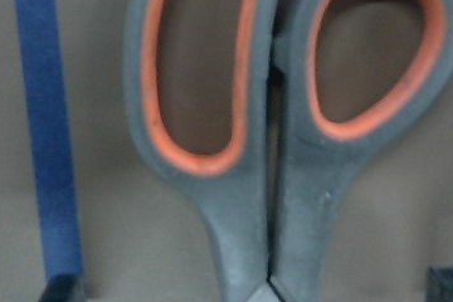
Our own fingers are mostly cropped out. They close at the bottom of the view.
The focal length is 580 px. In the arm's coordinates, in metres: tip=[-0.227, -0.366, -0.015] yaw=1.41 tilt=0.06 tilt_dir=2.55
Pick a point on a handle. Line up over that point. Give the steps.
Handle: pixel (223, 181)
Going straight down, the gripper lands at: (251, 287)
Offset right in the picture ≈ -0.008 m
Offset up in the picture ≈ 0.034 m
Picture right, in the arm's axes = (cos(yaw), sin(yaw)) = (cos(1.41), sin(1.41)) = (0.160, 0.987)
Picture up, in the arm's axes = (-sin(yaw), cos(yaw)) = (-0.987, 0.160)
Move = offset right · picture right + offset up · picture up = -0.008 · (0.160, 0.987) + 0.034 · (-0.987, 0.160) = (-0.035, -0.002) m
Target = tip + move = (-0.227, -0.366) + (-0.035, -0.002) = (-0.262, -0.368) m
Distance to move = √((-0.035)² + (-0.002)²) = 0.035 m
Lined up already (within 0.02 m)? 0.035 ≥ 0.02, so no
